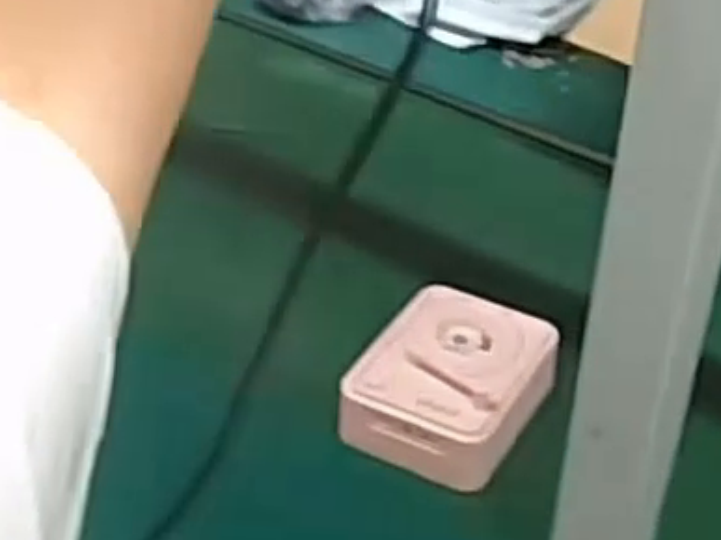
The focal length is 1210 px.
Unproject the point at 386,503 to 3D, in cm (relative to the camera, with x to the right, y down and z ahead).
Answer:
(1.6, 14.0, 72.7)

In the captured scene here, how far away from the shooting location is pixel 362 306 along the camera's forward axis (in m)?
0.746

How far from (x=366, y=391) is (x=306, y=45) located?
0.509 metres

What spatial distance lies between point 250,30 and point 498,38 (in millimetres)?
226

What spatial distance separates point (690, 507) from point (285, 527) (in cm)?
24.5

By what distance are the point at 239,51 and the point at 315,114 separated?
0.090 m

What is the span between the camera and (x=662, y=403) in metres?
0.501

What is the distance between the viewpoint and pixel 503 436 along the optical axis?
0.711 m

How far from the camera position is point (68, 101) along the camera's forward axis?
228 millimetres

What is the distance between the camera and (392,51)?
3.748 ft

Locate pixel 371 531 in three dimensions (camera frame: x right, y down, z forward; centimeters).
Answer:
(0.7, 15.5, 72.3)

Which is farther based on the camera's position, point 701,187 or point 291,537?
point 291,537

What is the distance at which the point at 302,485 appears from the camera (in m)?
0.714

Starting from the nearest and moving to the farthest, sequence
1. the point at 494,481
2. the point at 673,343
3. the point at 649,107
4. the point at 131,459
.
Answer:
the point at 649,107, the point at 673,343, the point at 131,459, the point at 494,481

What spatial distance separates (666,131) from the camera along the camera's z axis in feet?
1.423

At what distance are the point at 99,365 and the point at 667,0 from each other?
0.882ft

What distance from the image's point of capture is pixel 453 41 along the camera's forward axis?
3.570 ft

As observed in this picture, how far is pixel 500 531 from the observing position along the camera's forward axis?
0.734 metres

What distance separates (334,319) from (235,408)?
8.0 centimetres

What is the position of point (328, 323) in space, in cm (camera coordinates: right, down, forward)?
(-1.9, 3.2, 73.0)

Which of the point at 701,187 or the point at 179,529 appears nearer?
the point at 701,187

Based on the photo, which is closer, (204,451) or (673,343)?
(673,343)

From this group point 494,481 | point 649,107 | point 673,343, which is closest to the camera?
point 649,107
